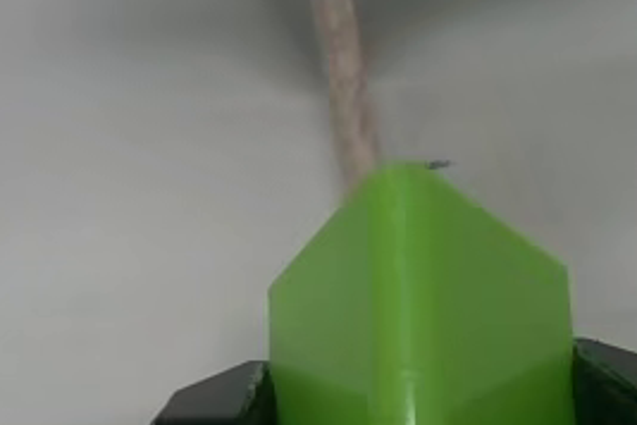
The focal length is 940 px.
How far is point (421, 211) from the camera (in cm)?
8.1
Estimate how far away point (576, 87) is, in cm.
12.3
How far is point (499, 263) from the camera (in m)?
0.088
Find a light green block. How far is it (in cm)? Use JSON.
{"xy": [421, 323], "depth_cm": 7.7}
